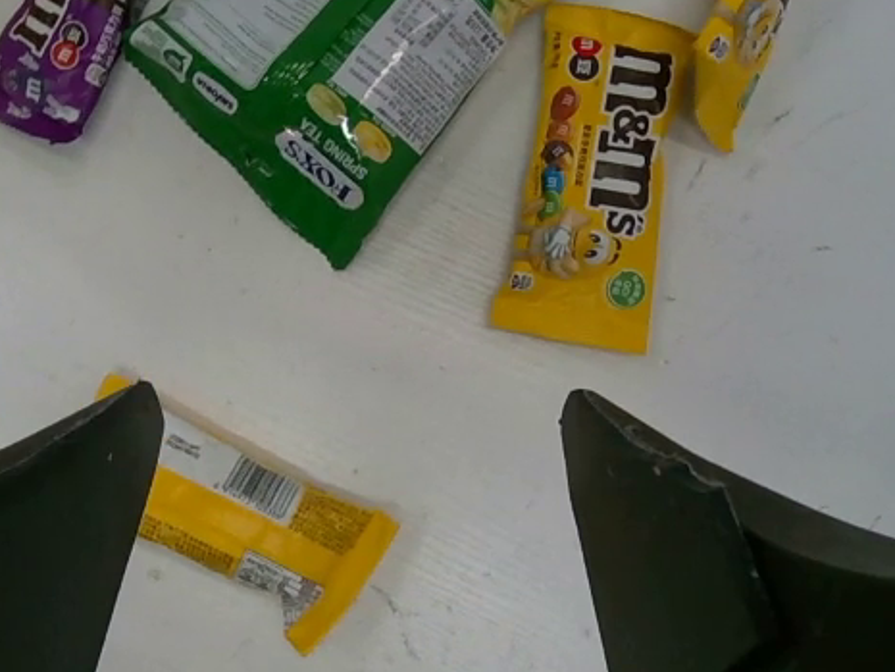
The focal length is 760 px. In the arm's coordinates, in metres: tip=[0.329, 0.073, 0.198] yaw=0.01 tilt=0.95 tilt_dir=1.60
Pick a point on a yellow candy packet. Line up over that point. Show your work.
Yellow candy packet: at (580, 285)
Spot straight below the gripper: (385, 383)
Offset right in the picture ≈ 0.080 m
Offset up in the picture ≈ 0.042 m
Picture right, in the arm's axes = (cos(yaw), sin(yaw)) = (cos(0.01), sin(0.01)) = (1.000, 0.010)
Picture up, in the arm's axes = (-sin(yaw), cos(yaw)) = (-0.010, 1.000)
Move = offset right × picture right + offset up × picture up = 0.080 × (1.000, 0.010) + 0.042 × (-0.010, 1.000) = (0.080, 0.043) m
Target = tip + move = (0.329, 0.073) + (0.080, 0.043) = (0.409, 0.116) m
Distance to move = √(0.080² + 0.043²) = 0.091 m
Already lined up (within 0.02 m)? 0.091 ≥ 0.02, so no
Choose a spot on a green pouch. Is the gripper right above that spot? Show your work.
Green pouch: at (328, 45)
Spot straight below the gripper: (385, 383)
Offset right in the picture ≈ -0.024 m
Offset up in the picture ≈ 0.136 m
Picture right, in the arm's axes = (cos(yaw), sin(yaw)) = (cos(0.01), sin(0.01)) = (1.000, 0.010)
Picture up, in the arm's axes = (-sin(yaw), cos(yaw)) = (-0.010, 1.000)
Move = offset right × picture right + offset up × picture up = -0.024 × (1.000, 0.010) + 0.136 × (-0.010, 1.000) = (-0.025, 0.136) m
Target = tip + move = (0.329, 0.073) + (-0.025, 0.136) = (0.304, 0.209) m
Distance to move = √((-0.025)² + 0.136²) = 0.138 m
Lined up (within 0.02 m)? 0.138 ≥ 0.02, so no
